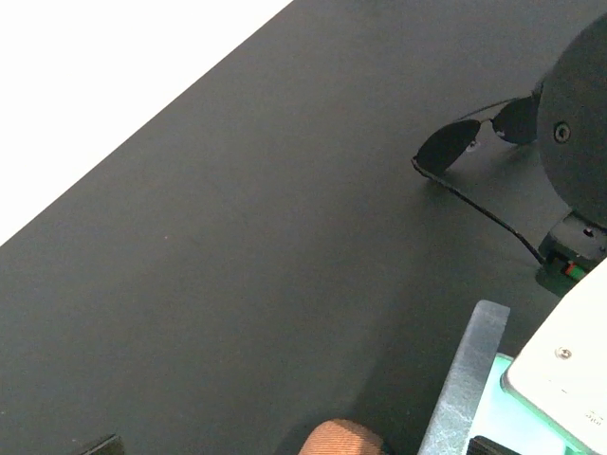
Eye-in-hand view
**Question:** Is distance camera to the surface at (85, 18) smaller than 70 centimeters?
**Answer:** yes

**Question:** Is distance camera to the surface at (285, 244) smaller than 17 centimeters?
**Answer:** no

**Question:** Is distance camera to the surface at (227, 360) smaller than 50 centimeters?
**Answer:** yes

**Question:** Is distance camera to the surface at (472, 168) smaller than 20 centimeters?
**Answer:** no

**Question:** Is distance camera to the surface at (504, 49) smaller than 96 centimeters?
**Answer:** yes

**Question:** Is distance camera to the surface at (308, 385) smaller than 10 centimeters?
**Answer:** no

